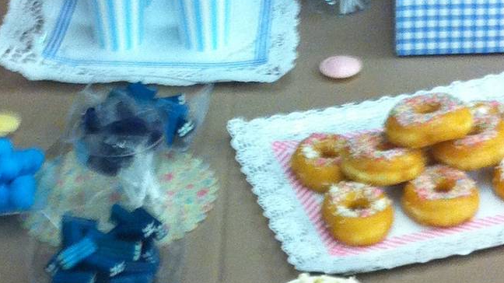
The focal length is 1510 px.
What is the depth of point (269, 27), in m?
1.652
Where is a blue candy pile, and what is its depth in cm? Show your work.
Pixel: (106, 253)
Opposite edges: (46, 270), (164, 235)
Size in pixels = √((164 - 46)² + (270 - 235)²) = 123 px
Real size ≈ 10.3 cm
Distance from the camera = focal length · real size / size in pixels = 1510 · 10.3 / 123 = 126.4 cm
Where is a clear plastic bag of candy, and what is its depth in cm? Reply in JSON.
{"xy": [110, 196], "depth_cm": 137.3}
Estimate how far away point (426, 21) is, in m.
1.566
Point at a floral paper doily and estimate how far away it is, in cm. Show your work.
Pixel: (102, 193)
Opposite edges: (36, 200), (215, 190)
Size in pixels = √((215 - 36)² + (200 - 190)²) = 179 px
Real size ≈ 16.4 cm
Distance from the camera = focal length · real size / size in pixels = 1510 · 16.4 / 179 = 138.3 cm
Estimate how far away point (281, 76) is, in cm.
156.3
